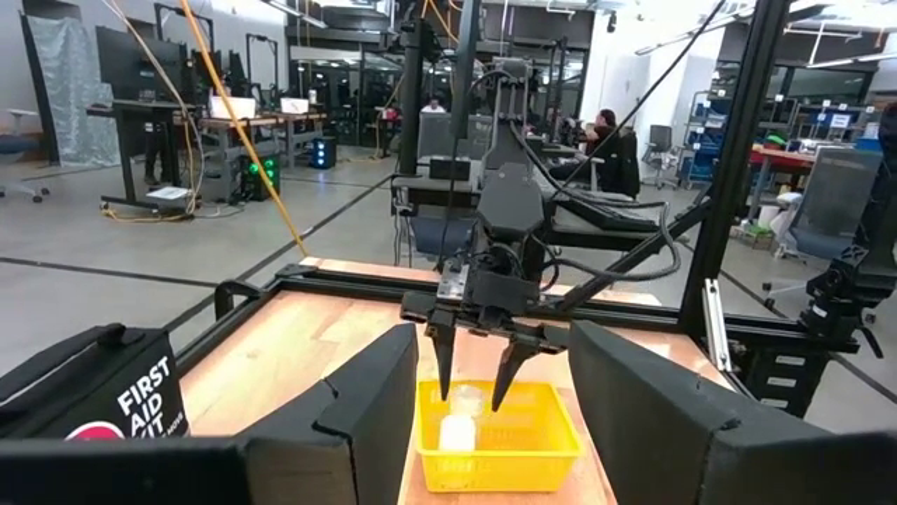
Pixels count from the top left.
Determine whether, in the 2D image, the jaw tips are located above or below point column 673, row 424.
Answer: Above.
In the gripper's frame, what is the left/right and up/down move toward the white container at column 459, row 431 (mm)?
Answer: Left: 5 mm, then down: 235 mm.
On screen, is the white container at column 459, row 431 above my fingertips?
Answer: No.
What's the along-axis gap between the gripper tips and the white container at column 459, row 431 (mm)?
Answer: 238 mm.
